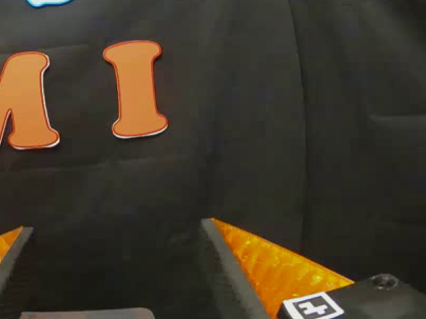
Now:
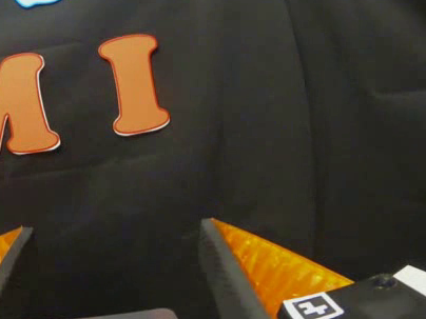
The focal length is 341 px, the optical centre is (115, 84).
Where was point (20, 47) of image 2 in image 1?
[27, 45]
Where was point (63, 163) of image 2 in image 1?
[61, 160]
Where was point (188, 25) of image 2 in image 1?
[193, 34]
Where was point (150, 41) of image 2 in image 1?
[154, 48]
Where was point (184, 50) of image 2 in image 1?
[187, 58]
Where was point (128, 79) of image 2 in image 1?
[130, 83]
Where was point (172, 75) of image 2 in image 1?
[173, 82]
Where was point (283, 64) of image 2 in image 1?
[284, 77]
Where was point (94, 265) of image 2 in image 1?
[82, 261]
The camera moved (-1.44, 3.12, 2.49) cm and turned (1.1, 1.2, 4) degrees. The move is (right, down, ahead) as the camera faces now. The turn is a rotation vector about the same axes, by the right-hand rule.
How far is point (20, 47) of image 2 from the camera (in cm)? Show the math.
In image 1: (27, 45)
Lens distortion: too large to triangulate
Estimated depth ≈ 99.2 cm
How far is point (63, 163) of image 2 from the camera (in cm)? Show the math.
In image 1: (61, 160)
Lens distortion: too large to triangulate
Estimated depth ≈ 97.9 cm
